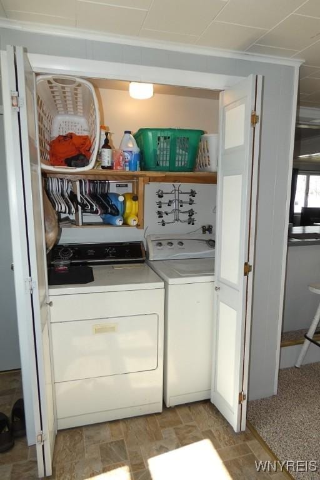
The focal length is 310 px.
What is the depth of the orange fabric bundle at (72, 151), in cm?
210.0
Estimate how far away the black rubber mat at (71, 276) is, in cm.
207.6
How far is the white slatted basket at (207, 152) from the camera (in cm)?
231.2
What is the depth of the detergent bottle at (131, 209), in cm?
246.3
